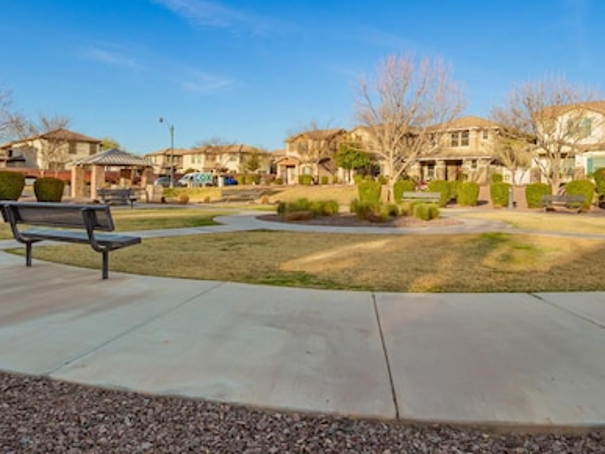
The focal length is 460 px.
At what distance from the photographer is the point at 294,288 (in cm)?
557

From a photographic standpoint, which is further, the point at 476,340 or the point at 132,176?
the point at 132,176

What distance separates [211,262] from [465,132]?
42.4 metres

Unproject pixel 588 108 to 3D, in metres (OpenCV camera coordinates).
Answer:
(20.10, -8.37, 32.21)

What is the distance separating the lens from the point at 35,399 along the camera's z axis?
284 cm

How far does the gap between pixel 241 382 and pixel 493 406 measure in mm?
1516

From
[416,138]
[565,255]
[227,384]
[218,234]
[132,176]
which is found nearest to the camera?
[227,384]

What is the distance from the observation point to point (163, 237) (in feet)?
34.0

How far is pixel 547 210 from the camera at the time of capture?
2036cm

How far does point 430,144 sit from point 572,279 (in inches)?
886

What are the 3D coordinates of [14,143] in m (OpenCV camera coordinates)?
(-40.26, -11.78, 62.82)

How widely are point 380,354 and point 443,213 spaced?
1644 cm

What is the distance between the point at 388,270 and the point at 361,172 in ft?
140

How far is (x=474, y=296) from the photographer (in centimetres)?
534

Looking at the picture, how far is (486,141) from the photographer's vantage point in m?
43.8

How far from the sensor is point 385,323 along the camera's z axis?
431 cm

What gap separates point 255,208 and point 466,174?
2874cm

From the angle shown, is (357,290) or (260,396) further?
(357,290)

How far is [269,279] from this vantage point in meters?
6.18

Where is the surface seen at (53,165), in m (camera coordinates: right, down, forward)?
(-32.18, -8.08, 58.43)

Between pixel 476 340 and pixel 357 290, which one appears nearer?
pixel 476 340

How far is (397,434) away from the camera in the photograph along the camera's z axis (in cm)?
256

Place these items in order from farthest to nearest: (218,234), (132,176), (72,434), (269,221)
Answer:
(132,176)
(269,221)
(218,234)
(72,434)
